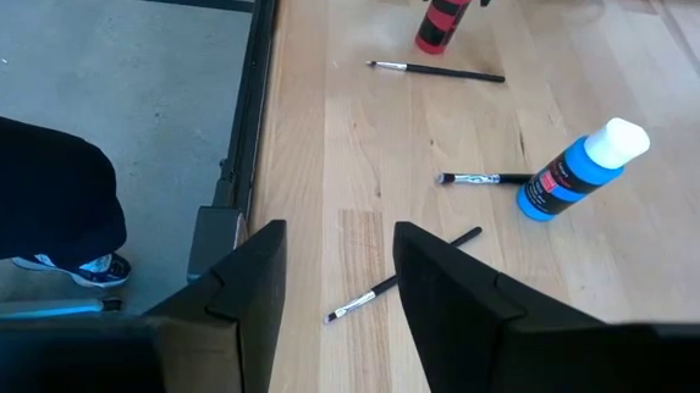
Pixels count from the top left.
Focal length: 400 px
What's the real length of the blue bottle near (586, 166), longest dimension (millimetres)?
100 mm
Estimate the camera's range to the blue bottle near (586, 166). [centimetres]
26.5 cm
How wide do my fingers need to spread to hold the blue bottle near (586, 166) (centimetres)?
3.3 cm
